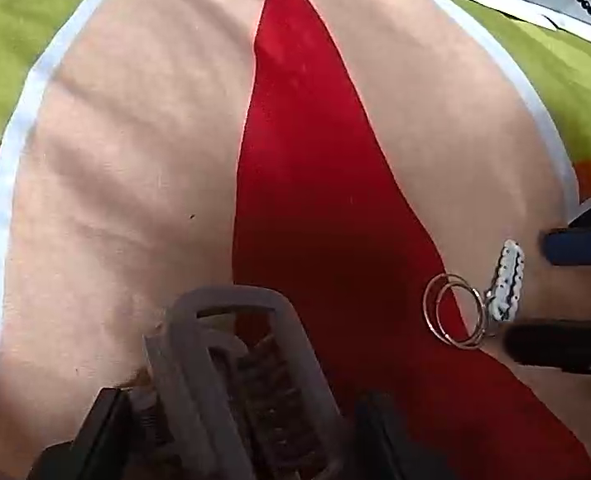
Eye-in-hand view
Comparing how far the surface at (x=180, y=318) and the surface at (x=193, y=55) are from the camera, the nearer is the surface at (x=180, y=318).
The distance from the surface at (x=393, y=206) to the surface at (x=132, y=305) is 11.3 cm.
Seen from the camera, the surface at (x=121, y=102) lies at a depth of 16.4 cm.
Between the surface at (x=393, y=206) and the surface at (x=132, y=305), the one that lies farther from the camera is the surface at (x=393, y=206).
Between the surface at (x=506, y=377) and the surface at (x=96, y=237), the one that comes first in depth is the surface at (x=96, y=237).
